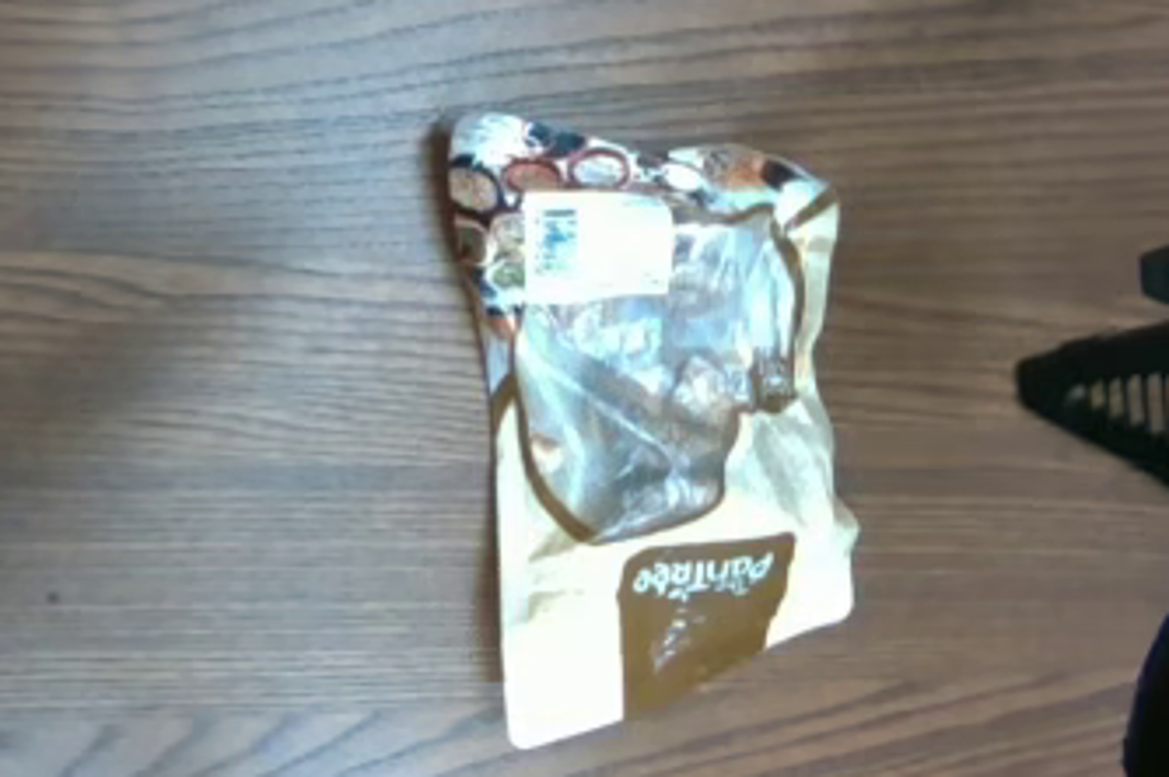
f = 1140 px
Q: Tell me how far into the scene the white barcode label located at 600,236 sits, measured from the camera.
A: 40.8cm
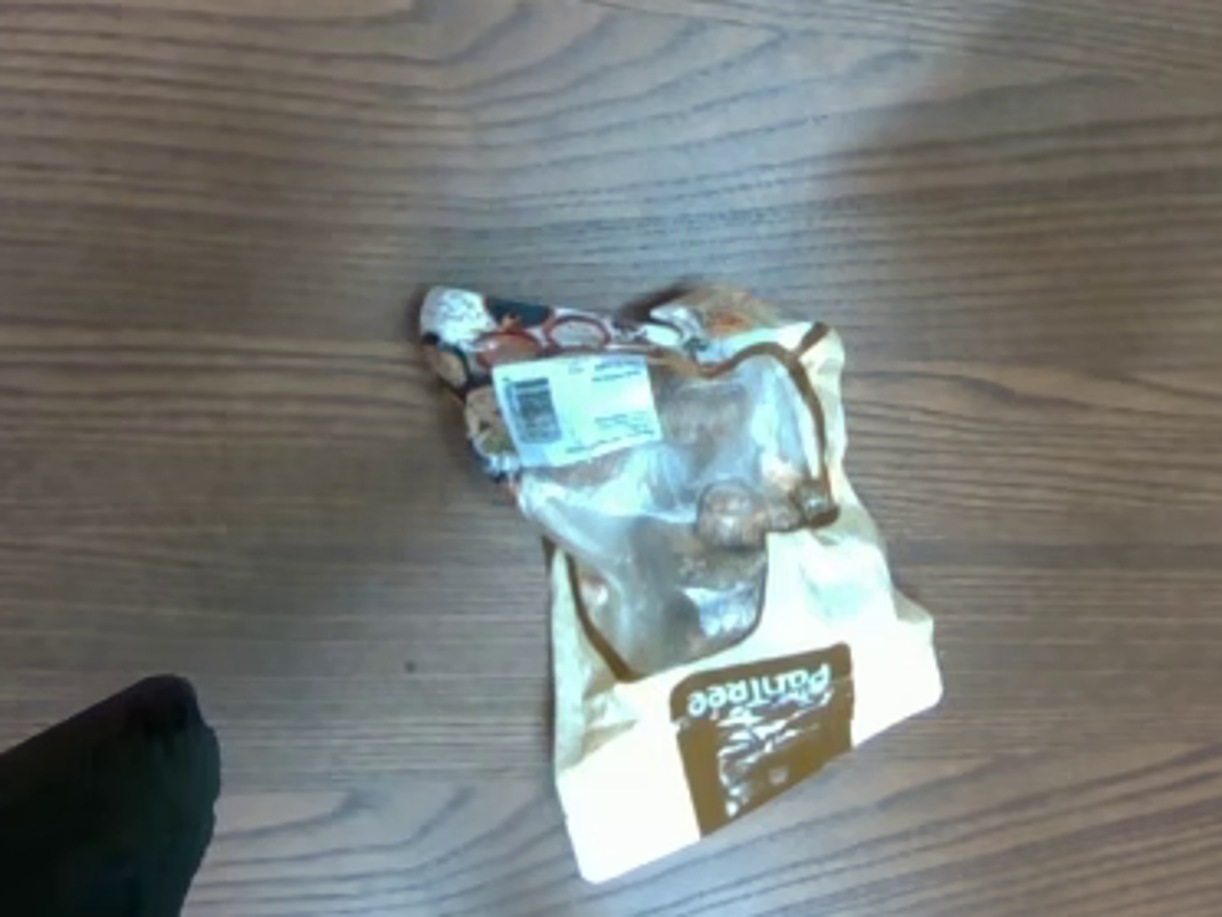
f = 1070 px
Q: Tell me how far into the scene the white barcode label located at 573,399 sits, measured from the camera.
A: 34.6cm
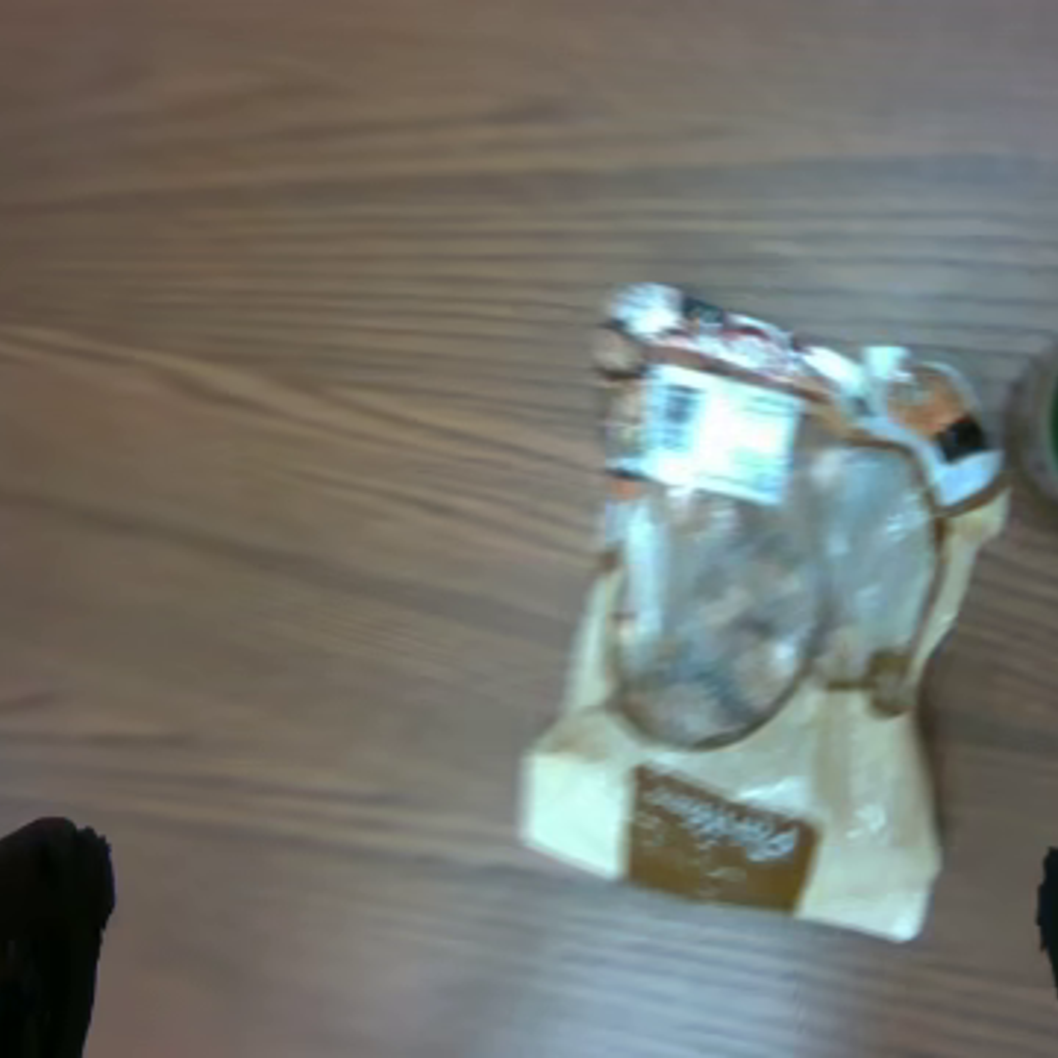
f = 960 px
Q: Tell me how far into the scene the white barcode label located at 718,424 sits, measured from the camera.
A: 31.6cm
